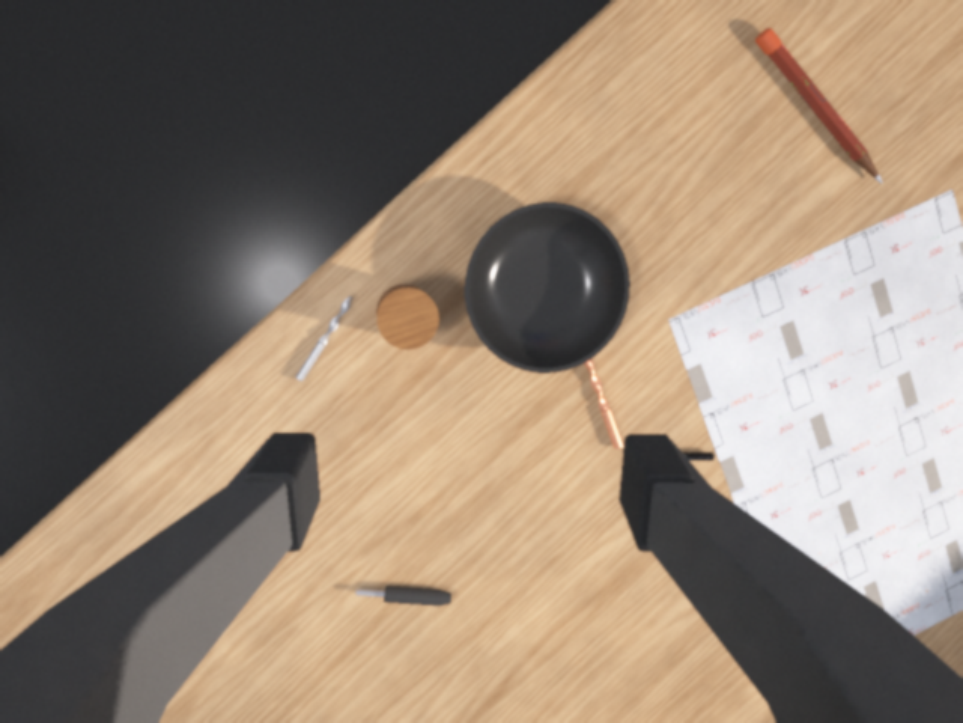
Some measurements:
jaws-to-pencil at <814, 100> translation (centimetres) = 20.8 right, 7.6 up, 31.0 forward
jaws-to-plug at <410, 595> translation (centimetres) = 3.9 left, 21.2 down, 21.9 forward
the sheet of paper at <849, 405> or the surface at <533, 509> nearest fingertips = surface at <533, 509>
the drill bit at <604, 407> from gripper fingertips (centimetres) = 29.5
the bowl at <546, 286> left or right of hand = right
